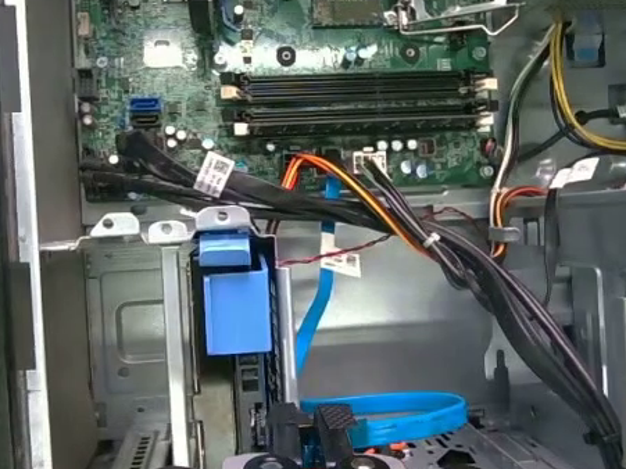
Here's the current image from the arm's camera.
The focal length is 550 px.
Operator: Which sits in front relative to the camera, the point at (285, 369) or the point at (446, 117)?
(A) the point at (285, 369) (B) the point at (446, 117)
Robot: (A) the point at (285, 369)
Operator: Tell me the distance from the camera to the point at (482, 120).
(A) 148.1cm (B) 31.9cm (C) 68.8cm
Robot: (B) 31.9cm
Operator: Need depth of the point at (147, 305) from the camera.
(A) 21.7cm (B) 31.9cm (C) 10.0cm (D) 14.7cm
Robot: (B) 31.9cm
Operator: Need the farther of the point at (487, 268) and the point at (349, 319) from the camera.
(A) the point at (349, 319) (B) the point at (487, 268)
Robot: (A) the point at (349, 319)
Operator: Please report the distance between the lens and the point at (157, 81).
(A) 108.9cm (B) 16.2cm (C) 30.5cm (D) 57.7cm
Robot: (C) 30.5cm
